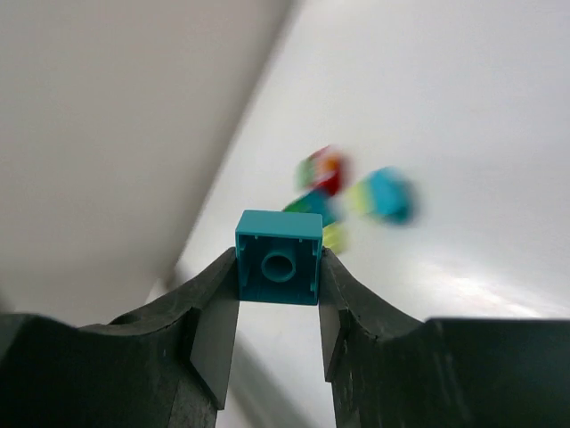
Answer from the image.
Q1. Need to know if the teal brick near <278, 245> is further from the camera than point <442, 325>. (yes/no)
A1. Yes

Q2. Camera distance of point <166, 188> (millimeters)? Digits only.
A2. 805

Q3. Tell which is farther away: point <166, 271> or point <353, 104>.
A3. point <166, 271>

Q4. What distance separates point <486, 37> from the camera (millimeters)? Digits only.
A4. 380

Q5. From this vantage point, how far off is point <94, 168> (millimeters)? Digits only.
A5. 719

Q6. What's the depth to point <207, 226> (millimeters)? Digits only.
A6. 731

